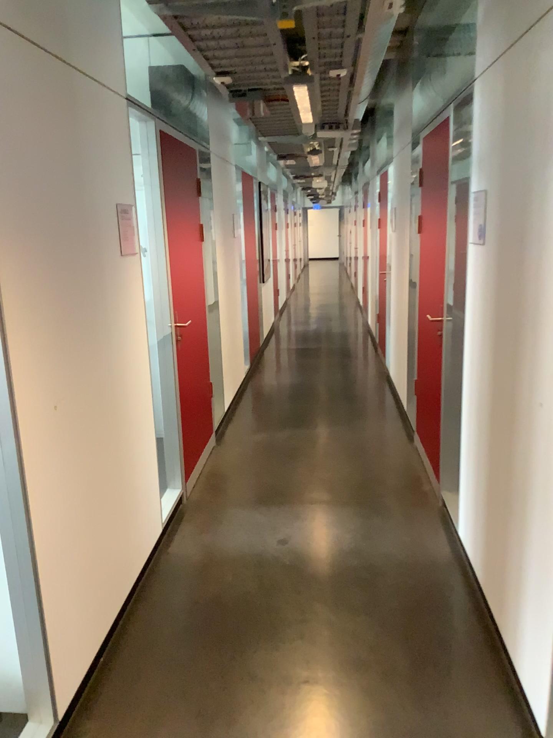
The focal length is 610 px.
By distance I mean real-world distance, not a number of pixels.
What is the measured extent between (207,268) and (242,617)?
105 inches

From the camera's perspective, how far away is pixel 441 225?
359 cm

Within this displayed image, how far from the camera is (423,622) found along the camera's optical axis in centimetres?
249

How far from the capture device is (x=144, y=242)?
3.14 meters

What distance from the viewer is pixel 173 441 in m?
3.50

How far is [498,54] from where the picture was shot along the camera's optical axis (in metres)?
2.11

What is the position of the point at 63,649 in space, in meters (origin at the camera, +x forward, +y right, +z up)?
(1.99, -0.69, -0.93)

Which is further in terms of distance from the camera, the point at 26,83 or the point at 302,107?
the point at 302,107

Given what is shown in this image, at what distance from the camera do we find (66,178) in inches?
80.6

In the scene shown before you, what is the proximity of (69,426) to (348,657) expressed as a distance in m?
1.35

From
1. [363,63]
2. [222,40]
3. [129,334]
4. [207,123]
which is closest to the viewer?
[222,40]

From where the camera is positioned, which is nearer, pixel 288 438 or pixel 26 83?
pixel 26 83

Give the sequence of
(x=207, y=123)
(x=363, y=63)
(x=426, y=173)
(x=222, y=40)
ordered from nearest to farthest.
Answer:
(x=222, y=40), (x=363, y=63), (x=426, y=173), (x=207, y=123)

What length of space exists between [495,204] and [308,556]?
1.85 meters

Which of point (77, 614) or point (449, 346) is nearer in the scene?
point (77, 614)

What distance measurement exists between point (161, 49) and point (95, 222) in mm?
2805

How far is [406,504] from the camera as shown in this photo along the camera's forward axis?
3.54 metres

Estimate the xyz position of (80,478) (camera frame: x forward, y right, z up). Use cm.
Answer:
(212, -68, -41)

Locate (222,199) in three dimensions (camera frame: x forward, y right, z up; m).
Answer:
(4.91, -0.43, 1.30)

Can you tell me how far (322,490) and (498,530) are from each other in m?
1.60

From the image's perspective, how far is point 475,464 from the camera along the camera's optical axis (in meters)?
2.59

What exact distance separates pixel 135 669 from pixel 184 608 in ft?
1.23

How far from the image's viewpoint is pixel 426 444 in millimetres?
4074
